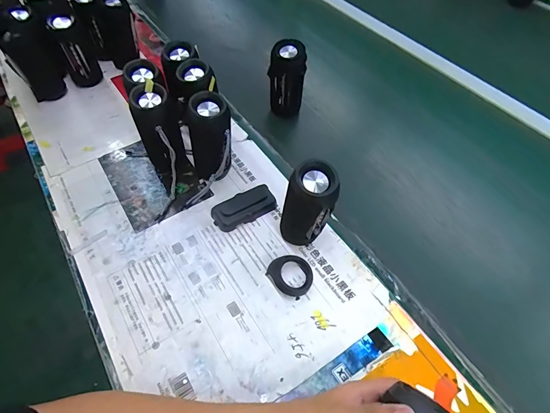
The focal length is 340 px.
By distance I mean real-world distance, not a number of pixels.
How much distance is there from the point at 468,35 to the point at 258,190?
1.32 metres

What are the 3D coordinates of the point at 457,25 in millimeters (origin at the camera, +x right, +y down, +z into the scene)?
(726, -723, 1400)

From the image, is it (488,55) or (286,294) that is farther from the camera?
(488,55)

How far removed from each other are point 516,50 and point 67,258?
1.60 metres

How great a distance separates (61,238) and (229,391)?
36.1cm

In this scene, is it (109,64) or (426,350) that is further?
(109,64)

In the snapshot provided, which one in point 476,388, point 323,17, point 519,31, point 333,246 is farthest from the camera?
point 519,31

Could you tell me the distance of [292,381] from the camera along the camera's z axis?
0.43 m

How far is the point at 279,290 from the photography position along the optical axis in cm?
49.6

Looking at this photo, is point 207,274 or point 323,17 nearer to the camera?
point 207,274

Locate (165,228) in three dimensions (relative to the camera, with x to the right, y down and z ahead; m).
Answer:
(-0.182, 0.036, 0.559)

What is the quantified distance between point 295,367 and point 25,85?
785mm

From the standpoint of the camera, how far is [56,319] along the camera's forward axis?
134.6 centimetres

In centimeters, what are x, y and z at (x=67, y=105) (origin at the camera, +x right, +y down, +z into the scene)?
(-48.5, -23.5, 77.3)

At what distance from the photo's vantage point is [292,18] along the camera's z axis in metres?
1.20

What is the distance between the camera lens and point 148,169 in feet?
2.06

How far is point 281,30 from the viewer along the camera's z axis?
121.0 centimetres

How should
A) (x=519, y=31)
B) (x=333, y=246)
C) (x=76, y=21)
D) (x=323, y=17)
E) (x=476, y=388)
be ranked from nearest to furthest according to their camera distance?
(x=476, y=388), (x=333, y=246), (x=76, y=21), (x=323, y=17), (x=519, y=31)

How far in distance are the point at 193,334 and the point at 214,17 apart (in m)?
0.98

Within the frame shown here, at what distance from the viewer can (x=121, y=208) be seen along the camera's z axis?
0.58 meters

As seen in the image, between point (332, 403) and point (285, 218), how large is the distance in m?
0.25

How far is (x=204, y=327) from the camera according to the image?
0.47 meters

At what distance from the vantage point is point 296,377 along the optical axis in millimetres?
433
